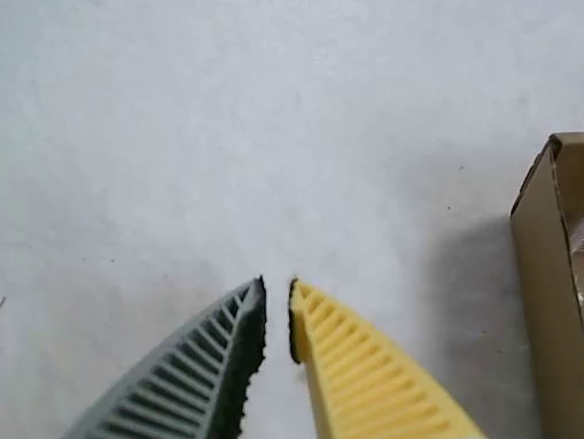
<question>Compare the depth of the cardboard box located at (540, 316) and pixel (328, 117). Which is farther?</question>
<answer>pixel (328, 117)</answer>
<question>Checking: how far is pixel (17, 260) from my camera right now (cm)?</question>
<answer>21.8</answer>
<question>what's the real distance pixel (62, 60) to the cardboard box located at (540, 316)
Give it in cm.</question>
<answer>25.5</answer>
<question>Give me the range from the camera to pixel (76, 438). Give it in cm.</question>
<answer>8.2</answer>
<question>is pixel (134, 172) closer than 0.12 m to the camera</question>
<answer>no</answer>
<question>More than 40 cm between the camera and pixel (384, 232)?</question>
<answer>no</answer>
